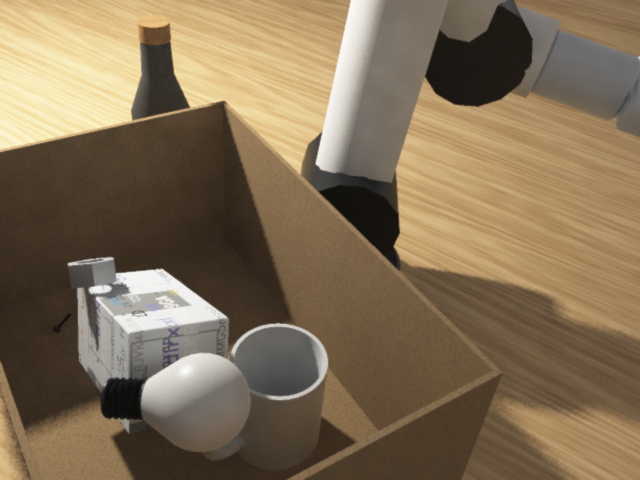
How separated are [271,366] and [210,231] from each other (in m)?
0.222

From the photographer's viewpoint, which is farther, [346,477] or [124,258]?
[124,258]

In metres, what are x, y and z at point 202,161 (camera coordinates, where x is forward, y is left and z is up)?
(0.668, 0.118, 0.079)

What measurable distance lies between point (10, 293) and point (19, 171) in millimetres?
133

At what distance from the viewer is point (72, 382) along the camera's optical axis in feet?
1.902

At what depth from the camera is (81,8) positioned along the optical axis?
4.006 feet

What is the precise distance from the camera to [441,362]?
0.454 meters

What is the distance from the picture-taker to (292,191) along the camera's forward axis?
0.569 meters

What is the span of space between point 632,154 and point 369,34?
0.616 meters

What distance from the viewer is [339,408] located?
580 millimetres

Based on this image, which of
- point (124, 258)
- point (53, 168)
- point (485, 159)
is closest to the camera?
point (53, 168)

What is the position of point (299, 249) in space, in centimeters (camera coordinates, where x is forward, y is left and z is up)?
(59.1, 1.8, -0.8)

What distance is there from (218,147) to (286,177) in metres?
0.128

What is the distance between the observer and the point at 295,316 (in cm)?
64.4

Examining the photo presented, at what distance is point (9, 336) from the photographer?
614 millimetres

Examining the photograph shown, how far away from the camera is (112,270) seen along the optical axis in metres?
0.493

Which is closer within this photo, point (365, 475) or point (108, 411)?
point (365, 475)
